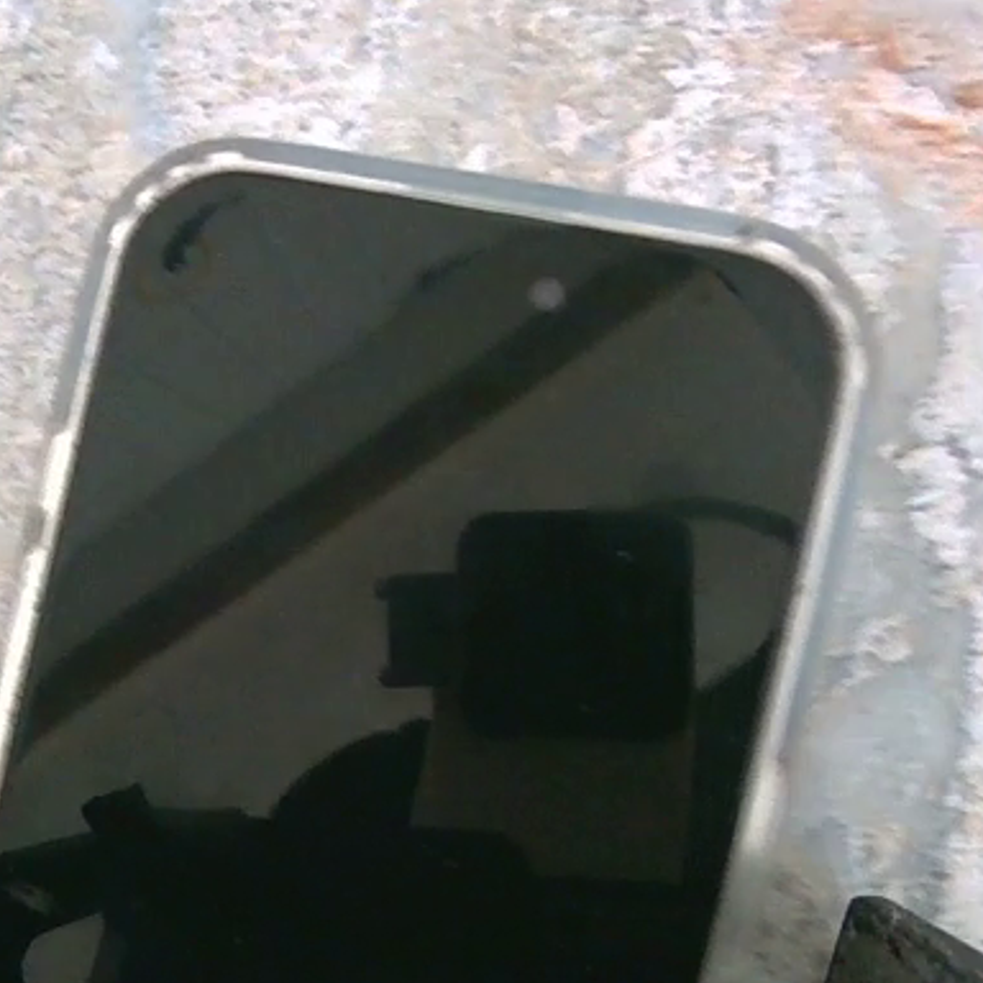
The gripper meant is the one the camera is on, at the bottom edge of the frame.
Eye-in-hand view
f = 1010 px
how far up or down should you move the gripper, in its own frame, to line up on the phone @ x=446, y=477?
Up 42 mm.
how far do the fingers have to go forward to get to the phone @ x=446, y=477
18 mm.
